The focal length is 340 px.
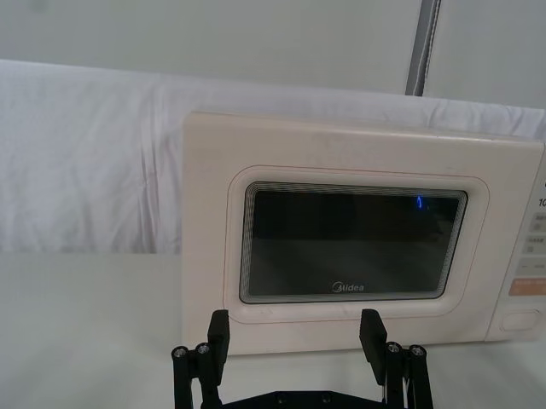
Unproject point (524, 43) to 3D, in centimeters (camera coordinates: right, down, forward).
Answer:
(65.1, -42.4, 87.6)

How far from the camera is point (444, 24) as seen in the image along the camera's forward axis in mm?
845

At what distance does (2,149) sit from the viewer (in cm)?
57.4

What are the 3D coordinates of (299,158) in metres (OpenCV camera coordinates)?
(0.020, -0.041, 0.290)

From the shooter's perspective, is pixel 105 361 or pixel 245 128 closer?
pixel 245 128

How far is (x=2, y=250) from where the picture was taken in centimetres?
61.6

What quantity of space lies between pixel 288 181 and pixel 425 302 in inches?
8.49

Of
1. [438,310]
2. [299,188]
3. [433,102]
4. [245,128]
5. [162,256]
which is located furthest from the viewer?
[433,102]

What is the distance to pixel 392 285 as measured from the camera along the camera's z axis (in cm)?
36.2

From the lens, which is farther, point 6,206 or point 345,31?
point 345,31

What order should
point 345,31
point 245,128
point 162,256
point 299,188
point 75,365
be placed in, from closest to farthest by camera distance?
point 245,128
point 299,188
point 75,365
point 162,256
point 345,31

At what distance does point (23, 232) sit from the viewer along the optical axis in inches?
24.14

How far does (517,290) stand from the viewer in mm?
385

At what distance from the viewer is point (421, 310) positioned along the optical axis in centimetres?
37.2

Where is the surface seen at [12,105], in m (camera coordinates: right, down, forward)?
(-0.441, -0.169, 0.561)

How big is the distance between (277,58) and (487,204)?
62.7 centimetres

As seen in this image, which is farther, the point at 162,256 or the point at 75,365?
the point at 162,256

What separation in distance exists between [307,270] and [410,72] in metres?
0.750

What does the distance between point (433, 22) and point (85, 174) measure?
2.878 feet

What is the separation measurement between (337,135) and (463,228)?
0.178 meters

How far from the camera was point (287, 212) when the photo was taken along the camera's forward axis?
0.311 meters

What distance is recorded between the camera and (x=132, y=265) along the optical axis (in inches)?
21.35

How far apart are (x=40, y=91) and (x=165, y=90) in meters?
0.203
